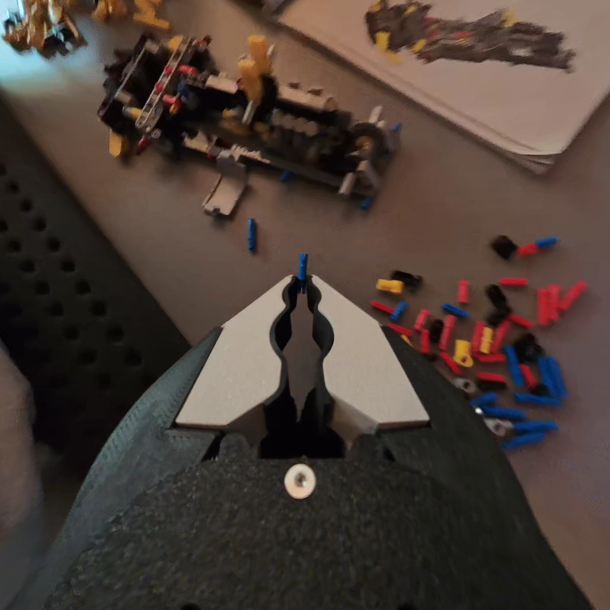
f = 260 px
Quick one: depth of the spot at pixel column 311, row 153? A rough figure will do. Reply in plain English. The depth is 0.20 m.
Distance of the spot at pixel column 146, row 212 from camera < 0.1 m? No.
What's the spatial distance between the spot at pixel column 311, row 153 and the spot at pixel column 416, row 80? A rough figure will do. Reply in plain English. It comes to 0.11 m.
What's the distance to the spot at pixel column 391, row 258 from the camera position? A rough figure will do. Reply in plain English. That's 0.18 m.
